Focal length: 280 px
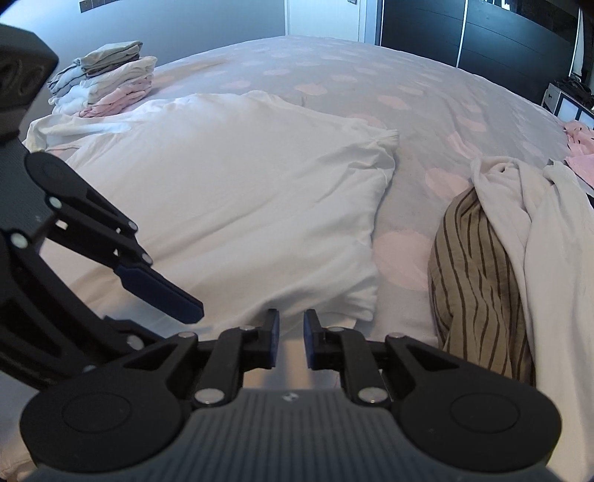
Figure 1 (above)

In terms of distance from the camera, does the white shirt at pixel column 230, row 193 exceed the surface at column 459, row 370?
Yes
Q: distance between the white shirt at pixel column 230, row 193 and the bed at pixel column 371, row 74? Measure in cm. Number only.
63.5
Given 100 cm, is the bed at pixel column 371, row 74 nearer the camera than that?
Yes
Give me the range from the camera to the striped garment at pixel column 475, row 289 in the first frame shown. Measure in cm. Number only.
16.4
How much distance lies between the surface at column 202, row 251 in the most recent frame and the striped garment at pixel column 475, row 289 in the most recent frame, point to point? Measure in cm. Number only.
21.6
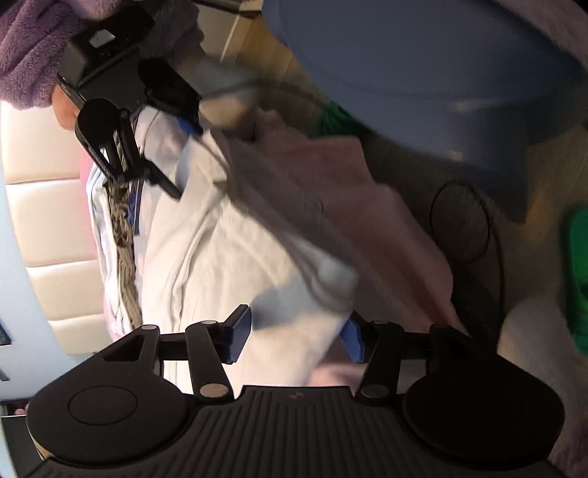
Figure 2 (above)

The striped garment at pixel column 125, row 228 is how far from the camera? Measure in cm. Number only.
47.8
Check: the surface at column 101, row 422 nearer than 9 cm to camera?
Yes
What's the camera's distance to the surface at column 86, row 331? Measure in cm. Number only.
134.5
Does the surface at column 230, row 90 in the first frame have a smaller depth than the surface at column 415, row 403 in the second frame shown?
No
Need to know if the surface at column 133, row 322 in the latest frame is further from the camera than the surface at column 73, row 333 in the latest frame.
No
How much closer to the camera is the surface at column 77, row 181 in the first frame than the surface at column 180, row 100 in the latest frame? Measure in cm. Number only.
10.8
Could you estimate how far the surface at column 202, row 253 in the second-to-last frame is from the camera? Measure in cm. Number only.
22.5
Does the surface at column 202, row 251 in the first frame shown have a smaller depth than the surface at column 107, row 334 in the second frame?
Yes
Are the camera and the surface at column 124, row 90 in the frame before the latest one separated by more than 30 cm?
Yes
